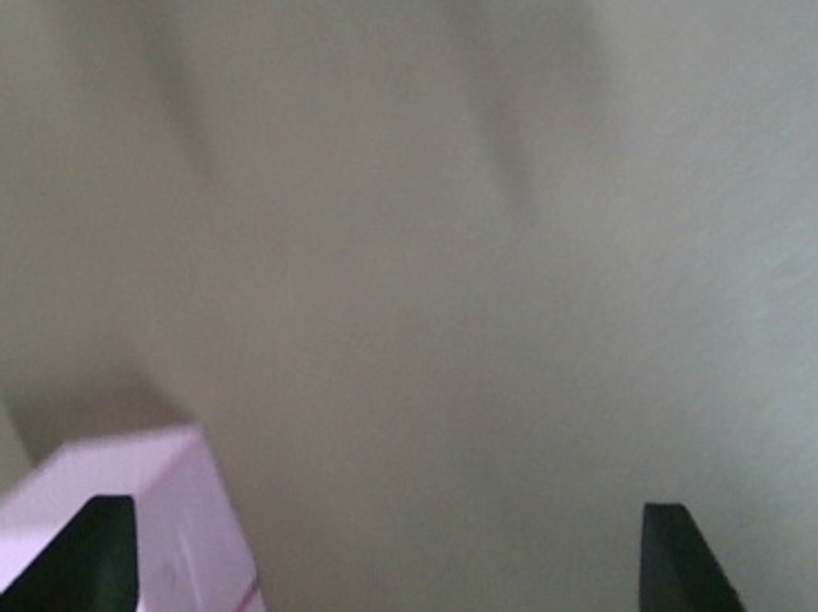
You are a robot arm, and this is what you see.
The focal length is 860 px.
In the camera on the hand, the pink block near column 195, row 555 is how much up or down from the gripper center line, in cm?
6.0 cm down.
Along the gripper's forward direction, how far do the fingertips have left to the pink block near column 195, row 555, in cm?
About 11.8 cm.
Compute the lateral displacement of the pink block near column 195, row 555 from the center of the fingertips. Give it in cm.
7.4 cm to the left.
